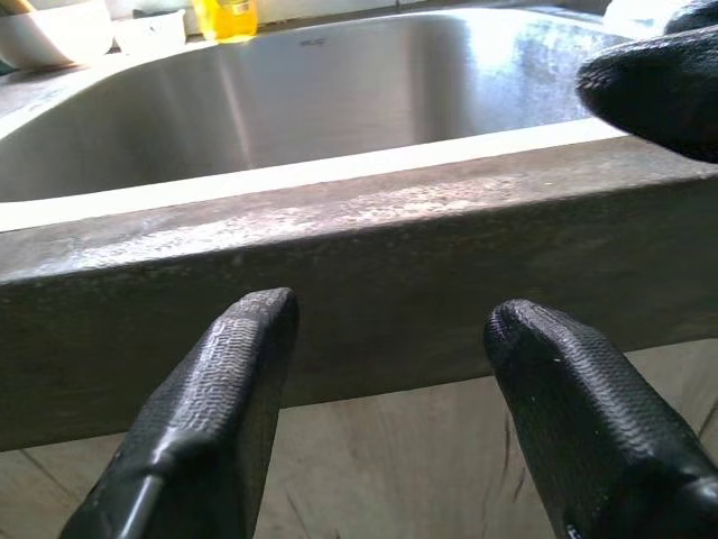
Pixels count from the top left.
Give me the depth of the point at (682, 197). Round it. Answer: 0.13 meters
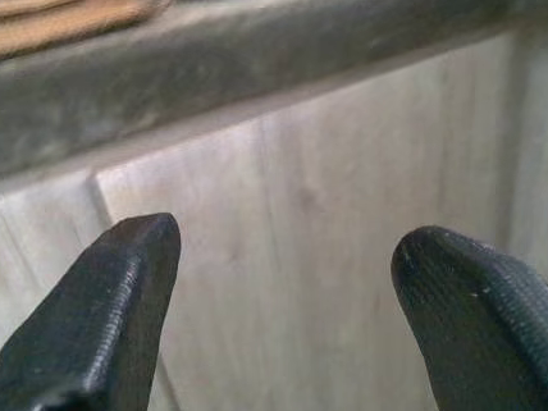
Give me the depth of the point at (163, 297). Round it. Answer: 0.09 meters
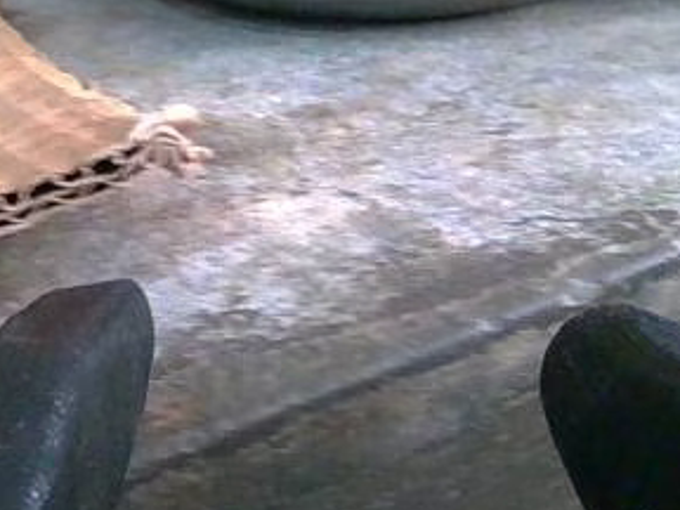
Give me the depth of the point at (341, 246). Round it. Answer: 0.13 meters
